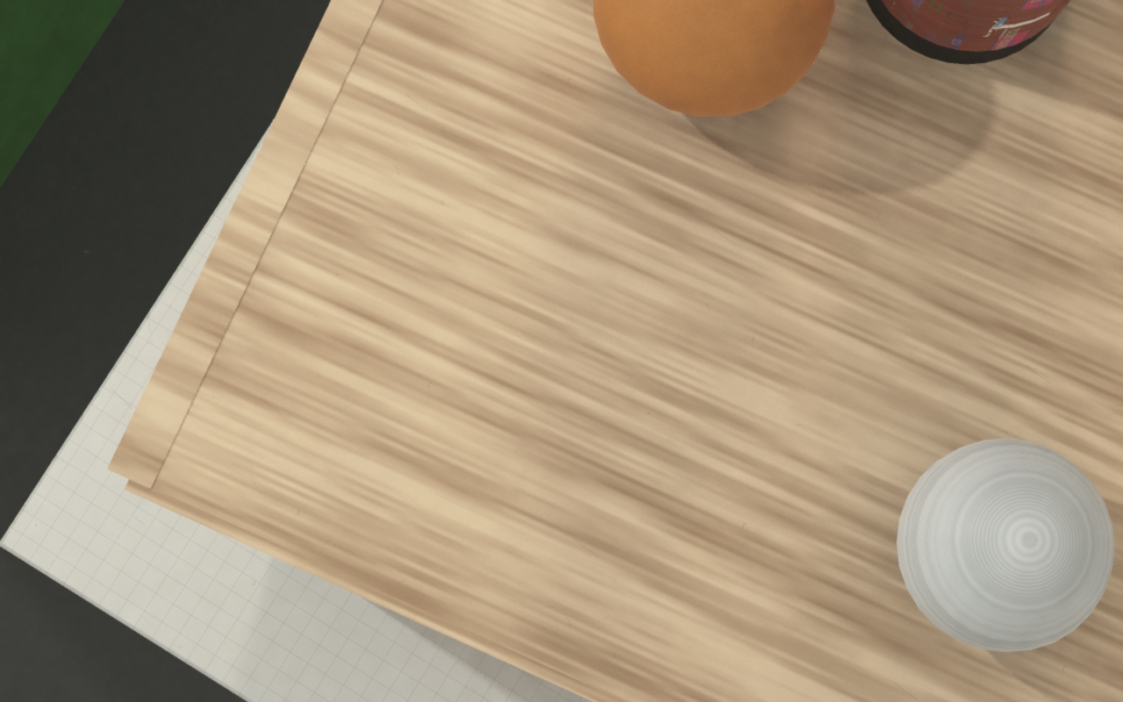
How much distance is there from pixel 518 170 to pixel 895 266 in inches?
4.80

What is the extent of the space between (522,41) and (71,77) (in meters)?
1.139

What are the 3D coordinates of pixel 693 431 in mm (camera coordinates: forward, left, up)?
(643, -41, -25)

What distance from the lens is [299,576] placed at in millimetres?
1040

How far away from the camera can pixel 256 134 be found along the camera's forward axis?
172.0 centimetres

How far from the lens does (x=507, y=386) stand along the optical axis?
645 millimetres

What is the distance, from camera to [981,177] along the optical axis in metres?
0.655

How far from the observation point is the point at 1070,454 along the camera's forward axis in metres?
0.643

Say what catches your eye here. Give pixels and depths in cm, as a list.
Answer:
- ball (1005, 545): 57.8 cm

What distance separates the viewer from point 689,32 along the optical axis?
1.958 ft

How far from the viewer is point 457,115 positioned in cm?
65.6

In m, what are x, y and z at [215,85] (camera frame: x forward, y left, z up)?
(1.725, 0.287, 0.220)

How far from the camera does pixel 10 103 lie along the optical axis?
163.2 cm

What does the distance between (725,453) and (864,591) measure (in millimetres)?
60

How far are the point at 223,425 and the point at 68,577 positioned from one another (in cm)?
43.1
